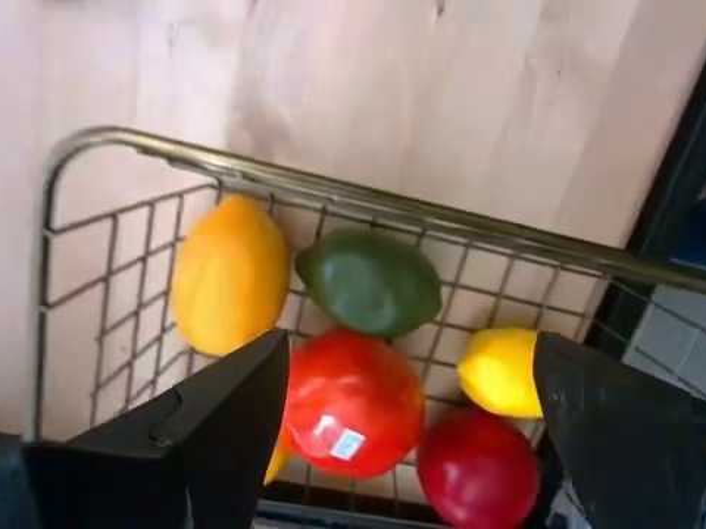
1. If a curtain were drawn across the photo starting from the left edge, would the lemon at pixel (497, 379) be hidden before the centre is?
No.
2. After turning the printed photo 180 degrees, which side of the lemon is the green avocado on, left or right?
Right.
